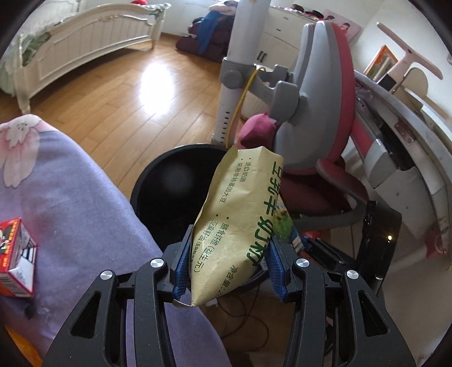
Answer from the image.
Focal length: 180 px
the tan milk-powder pouch grip opening = 50 mm
the black round bin at pixel (170, 191) to the tan milk-powder pouch at pixel (233, 227) straight line = 272 mm
